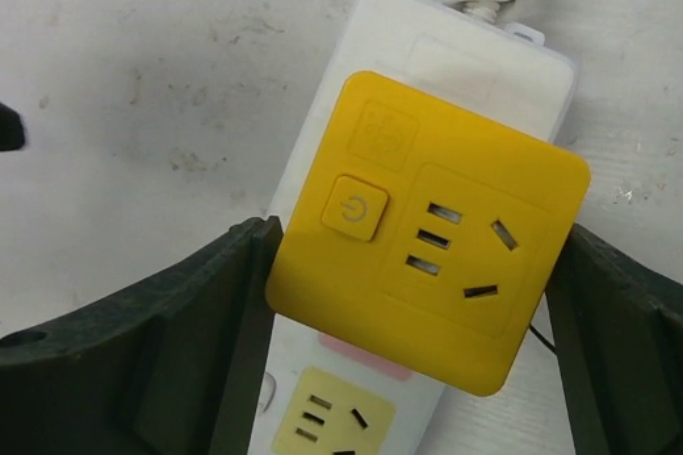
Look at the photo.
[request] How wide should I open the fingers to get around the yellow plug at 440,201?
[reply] 5.6 cm
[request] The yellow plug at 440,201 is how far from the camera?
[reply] 12.3 cm
